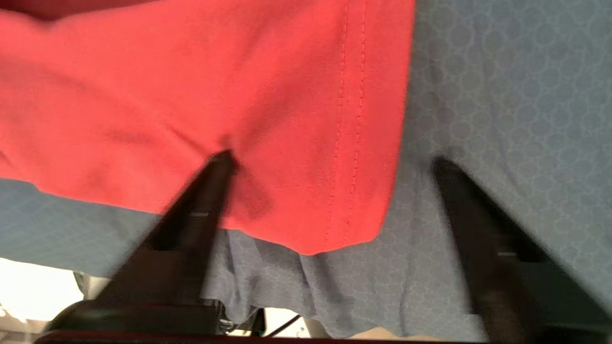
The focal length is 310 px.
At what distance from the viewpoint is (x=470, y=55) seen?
10.8 cm

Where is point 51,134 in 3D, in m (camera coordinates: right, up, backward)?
(-0.103, 0.016, -0.124)

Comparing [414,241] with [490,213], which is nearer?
[490,213]

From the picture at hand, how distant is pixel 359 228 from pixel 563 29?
10.1cm

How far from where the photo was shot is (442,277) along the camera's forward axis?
15.3cm

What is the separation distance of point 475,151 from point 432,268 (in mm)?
63

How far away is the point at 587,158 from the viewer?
0.396ft

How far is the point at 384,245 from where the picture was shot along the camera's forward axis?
148mm

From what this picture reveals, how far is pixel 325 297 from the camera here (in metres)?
0.170

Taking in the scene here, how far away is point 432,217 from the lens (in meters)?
0.139

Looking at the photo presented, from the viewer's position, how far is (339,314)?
0.181m

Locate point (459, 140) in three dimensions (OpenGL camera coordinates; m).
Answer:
(0.061, 0.013, -0.121)

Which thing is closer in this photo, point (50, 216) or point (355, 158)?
point (355, 158)

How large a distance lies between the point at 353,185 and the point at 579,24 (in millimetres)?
94

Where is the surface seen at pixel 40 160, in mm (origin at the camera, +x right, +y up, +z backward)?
(-111, 6, -127)

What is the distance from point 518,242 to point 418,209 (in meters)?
0.058

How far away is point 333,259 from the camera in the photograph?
0.160 meters

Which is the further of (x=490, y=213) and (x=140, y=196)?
(x=140, y=196)

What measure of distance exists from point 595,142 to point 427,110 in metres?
0.067

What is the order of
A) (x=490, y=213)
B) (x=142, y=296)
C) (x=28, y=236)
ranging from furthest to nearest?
(x=28, y=236) → (x=490, y=213) → (x=142, y=296)

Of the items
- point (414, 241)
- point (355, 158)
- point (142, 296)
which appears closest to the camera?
point (142, 296)

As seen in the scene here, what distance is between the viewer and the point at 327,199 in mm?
131

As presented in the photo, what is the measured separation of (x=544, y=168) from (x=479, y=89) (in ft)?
0.149
